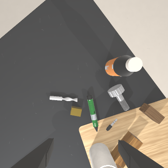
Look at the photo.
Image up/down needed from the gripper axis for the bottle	up
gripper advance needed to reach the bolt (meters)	0.224
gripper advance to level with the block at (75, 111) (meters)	0.246
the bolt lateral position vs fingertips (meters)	right: 0.107
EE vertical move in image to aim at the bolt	up
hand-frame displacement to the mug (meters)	right: 0.057 / down: 0.141 / forward: 0.205
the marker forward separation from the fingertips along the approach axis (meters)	0.251
